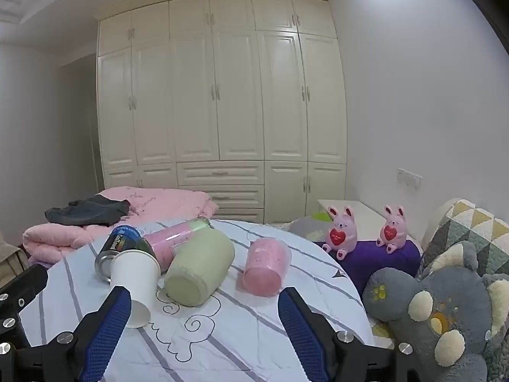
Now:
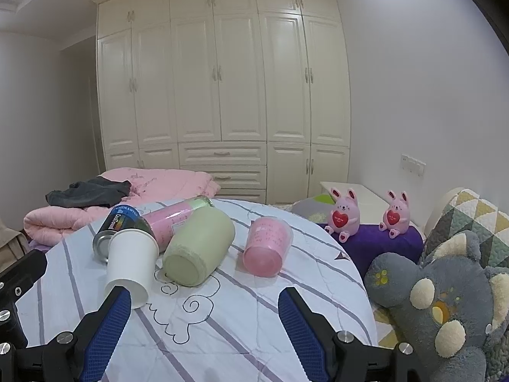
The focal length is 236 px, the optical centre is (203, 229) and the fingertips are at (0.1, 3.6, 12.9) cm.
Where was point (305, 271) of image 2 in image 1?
[303, 289]
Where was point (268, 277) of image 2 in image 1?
[267, 297]
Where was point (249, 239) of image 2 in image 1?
[249, 259]
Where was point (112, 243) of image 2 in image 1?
[114, 264]
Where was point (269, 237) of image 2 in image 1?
[269, 257]
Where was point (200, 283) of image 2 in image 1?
[201, 303]
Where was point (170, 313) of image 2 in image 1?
[172, 332]
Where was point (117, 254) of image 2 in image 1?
[119, 274]
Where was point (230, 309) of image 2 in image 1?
[231, 328]
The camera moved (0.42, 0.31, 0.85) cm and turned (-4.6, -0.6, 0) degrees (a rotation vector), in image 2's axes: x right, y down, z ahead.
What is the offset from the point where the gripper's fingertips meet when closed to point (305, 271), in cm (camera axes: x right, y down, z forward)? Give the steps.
Match in image 1: (303, 289)
Lens distortion: too large to triangulate
Depth ≈ 30.5 cm
Right of the camera ≈ 14.2 cm
Down from the camera ≈ 5.9 cm
From the fingertips = (right, down, depth) - fingertips = (14.2, 5.9, 30.5) - (0.1, 3.6, 12.9) = (14.1, 2.3, 17.6) cm
Between the fingers? no
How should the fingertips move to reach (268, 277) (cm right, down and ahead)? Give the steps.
Match in image 1: (267, 297)
Lens distortion: small
Without the rotation = (267, 297) rotated by (4.6, 0.6, 0) degrees = (268, 277)
Shift in x = 268 - 268 = 0 px, too small to triangulate
Depth ≈ 30.1 cm
Right of the camera ≈ 8.6 cm
Down from the camera ≈ 6.4 cm
From the fingertips = (right, down, depth) - fingertips = (8.6, 6.4, 30.1) - (0.1, 3.6, 12.9) = (8.5, 2.8, 17.2) cm
Between the fingers? no
